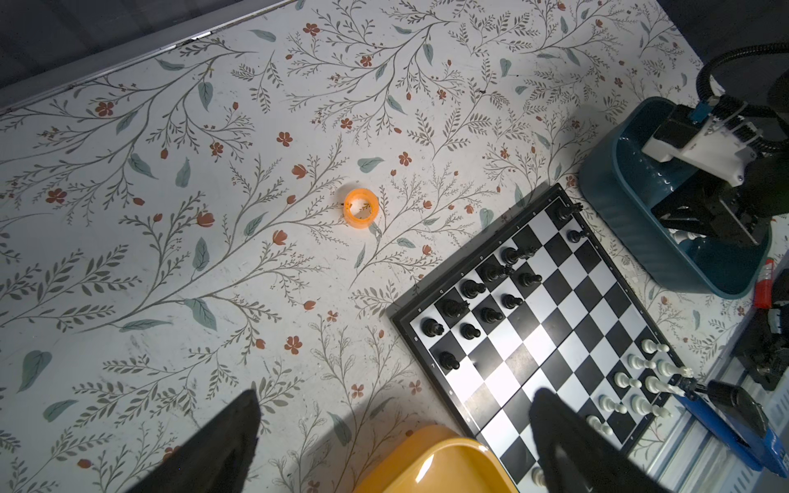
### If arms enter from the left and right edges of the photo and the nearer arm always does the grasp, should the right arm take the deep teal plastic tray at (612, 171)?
yes

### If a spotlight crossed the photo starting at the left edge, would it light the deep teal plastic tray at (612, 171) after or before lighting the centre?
after

